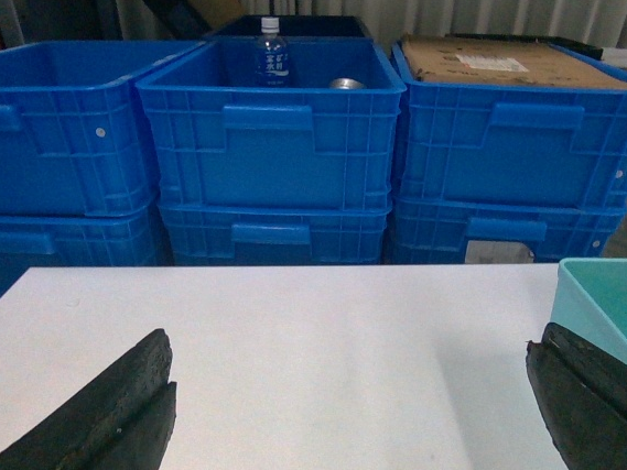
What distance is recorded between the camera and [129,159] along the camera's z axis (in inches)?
21.29

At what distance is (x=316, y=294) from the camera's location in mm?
525

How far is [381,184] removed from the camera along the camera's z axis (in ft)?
1.89

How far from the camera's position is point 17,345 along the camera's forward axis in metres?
0.46

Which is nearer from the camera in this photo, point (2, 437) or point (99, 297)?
point (2, 437)

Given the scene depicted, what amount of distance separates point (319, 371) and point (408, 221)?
0.955ft

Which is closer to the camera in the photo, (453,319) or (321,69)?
(453,319)

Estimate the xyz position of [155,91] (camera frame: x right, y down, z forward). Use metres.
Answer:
(-0.181, -0.165, 0.513)

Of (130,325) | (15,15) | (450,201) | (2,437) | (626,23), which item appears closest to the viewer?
(2,437)

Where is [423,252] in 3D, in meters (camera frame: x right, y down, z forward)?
(0.163, 0.026, 0.661)

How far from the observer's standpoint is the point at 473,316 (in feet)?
1.61

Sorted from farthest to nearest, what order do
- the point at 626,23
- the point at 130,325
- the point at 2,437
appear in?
the point at 626,23 > the point at 130,325 > the point at 2,437

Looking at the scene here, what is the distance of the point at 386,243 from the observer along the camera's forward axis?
69.7 cm

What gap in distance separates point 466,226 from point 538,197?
101 millimetres

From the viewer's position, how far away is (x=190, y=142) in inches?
21.62

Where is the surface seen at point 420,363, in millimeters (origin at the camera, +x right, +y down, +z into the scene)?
(103, 125, 431)

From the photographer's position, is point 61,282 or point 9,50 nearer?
point 61,282

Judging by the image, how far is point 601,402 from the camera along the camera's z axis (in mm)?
81

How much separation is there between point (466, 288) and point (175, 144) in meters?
0.40

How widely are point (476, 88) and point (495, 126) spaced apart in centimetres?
5.6

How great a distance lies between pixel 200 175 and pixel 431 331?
338 millimetres

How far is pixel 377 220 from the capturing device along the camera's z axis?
1.955 feet

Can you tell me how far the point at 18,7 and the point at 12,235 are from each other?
0.56 m
